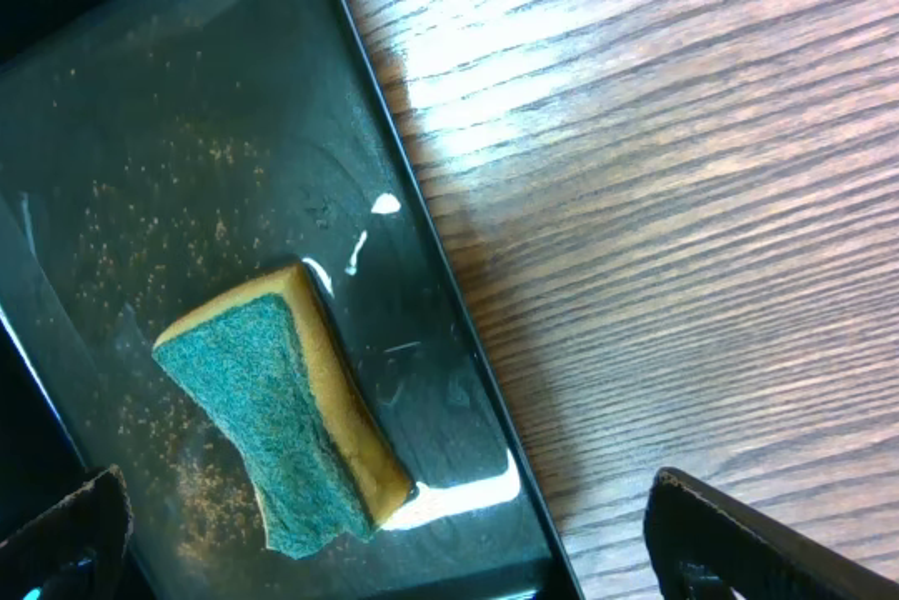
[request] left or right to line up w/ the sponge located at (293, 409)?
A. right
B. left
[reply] B. left
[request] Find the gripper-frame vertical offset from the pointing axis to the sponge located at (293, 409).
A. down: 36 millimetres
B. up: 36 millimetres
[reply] A. down: 36 millimetres
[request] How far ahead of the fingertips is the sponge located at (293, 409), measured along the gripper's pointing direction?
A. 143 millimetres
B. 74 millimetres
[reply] B. 74 millimetres
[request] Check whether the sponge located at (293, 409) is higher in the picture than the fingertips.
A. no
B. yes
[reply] B. yes
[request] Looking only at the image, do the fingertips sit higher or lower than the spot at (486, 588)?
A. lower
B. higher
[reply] B. higher
